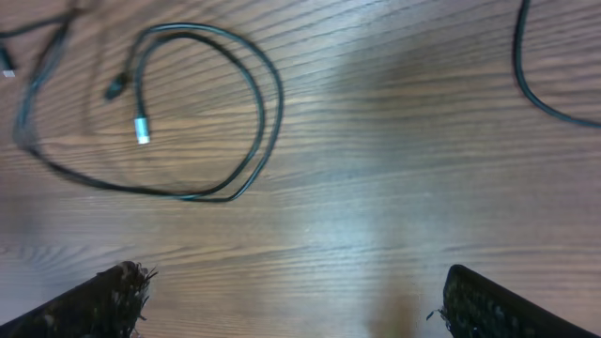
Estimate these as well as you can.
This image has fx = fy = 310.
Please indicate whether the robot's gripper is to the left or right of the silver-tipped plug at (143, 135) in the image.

right

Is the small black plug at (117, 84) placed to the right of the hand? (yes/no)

no

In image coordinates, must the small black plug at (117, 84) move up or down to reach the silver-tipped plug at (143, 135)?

down

